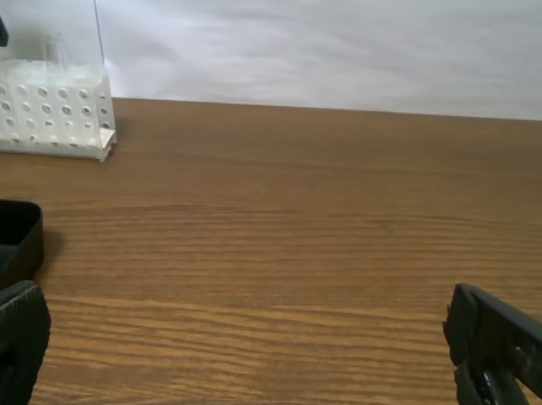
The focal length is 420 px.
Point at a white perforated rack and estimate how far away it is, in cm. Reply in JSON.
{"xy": [22, 106], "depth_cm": 44.5}
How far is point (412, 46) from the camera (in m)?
0.58
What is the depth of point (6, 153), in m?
0.47
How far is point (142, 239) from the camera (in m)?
0.37
